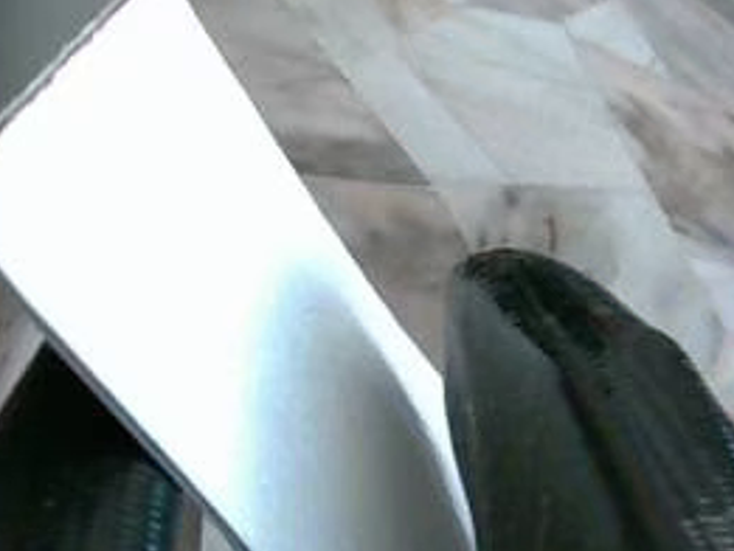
What distance separates the spot at pixel (381,127) from the camera?
[A] 30 cm [B] 272 cm [C] 63 cm [D] 131 cm
Answer: [D] 131 cm
What distance separates the spot at pixel (305,456) from the camera?
[A] 12 cm [B] 8 cm
Answer: [B] 8 cm
What distance separates the spot at pixel (636,386) from the camera?
[A] 15 cm [B] 7 cm
Answer: [B] 7 cm
What distance separates the spot at pixel (600,245) from the camera?
[A] 139 cm [B] 82 cm
Answer: [A] 139 cm
What distance separates the spot at pixel (381,164) from the camera?
[A] 322 cm [B] 127 cm [C] 80 cm [D] 203 cm
Answer: [B] 127 cm
What distance separates the spot at pixel (575,473) from the camera?
[A] 15 cm [B] 3 cm [C] 1 cm [D] 7 cm
Answer: [D] 7 cm
